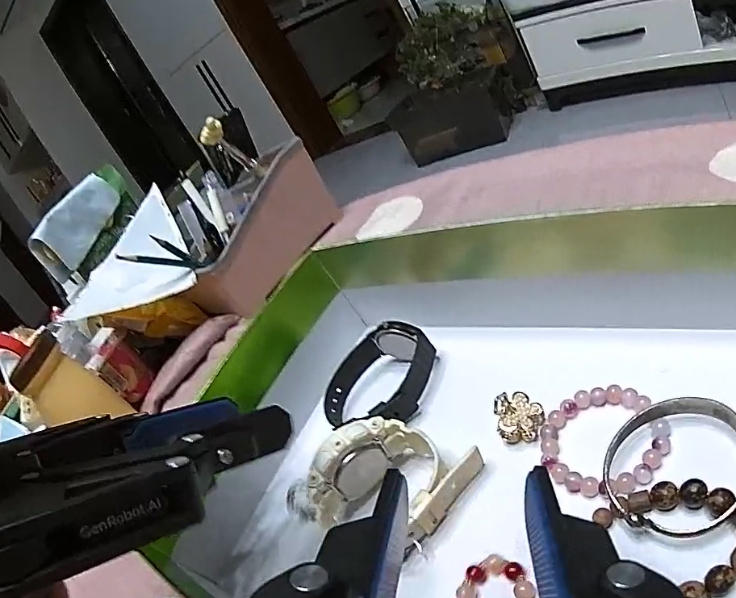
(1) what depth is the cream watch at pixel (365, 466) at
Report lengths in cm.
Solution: 22.5 cm or so.
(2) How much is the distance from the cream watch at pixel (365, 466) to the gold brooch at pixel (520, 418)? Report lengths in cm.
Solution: Close to 7.6 cm.
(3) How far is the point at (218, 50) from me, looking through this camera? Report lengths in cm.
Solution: The point at (218, 50) sits about 246.4 cm away.
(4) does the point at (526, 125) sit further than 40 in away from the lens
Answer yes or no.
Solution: yes
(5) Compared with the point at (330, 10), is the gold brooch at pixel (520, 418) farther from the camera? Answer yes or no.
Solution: no
